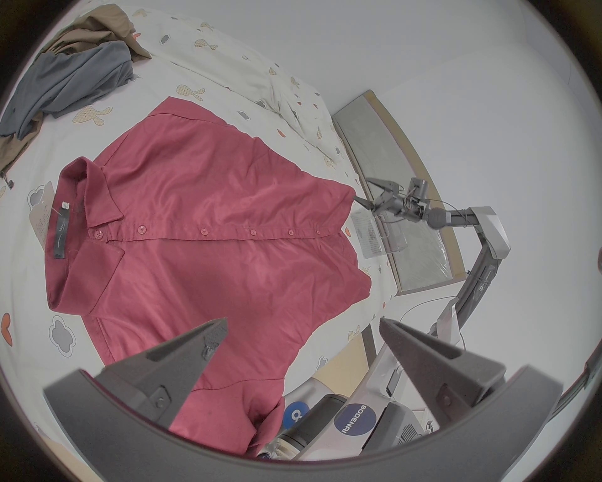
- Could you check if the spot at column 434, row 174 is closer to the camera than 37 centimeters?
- no
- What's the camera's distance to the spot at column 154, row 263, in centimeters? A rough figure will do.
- 16 centimeters
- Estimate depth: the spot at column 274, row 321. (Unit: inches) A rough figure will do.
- 10 inches
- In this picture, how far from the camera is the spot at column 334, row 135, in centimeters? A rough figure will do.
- 74 centimeters
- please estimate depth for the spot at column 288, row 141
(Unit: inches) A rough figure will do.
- 20 inches
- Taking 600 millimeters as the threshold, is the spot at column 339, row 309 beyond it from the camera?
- no
